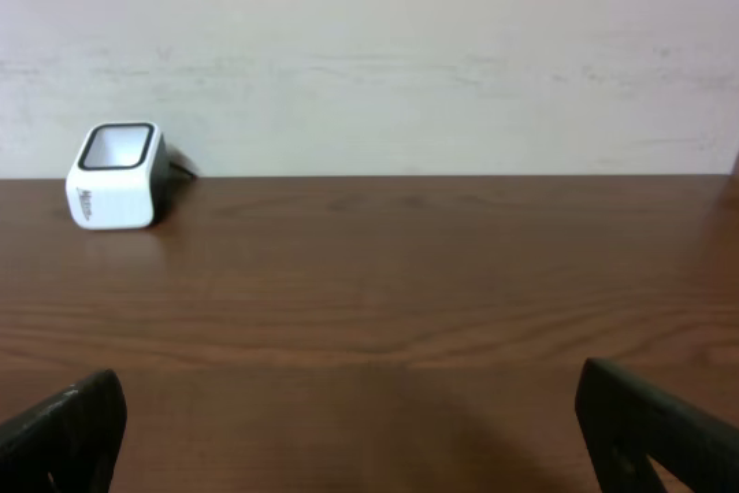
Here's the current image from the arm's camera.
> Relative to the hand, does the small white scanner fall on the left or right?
left
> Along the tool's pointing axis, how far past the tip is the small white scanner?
37.4cm
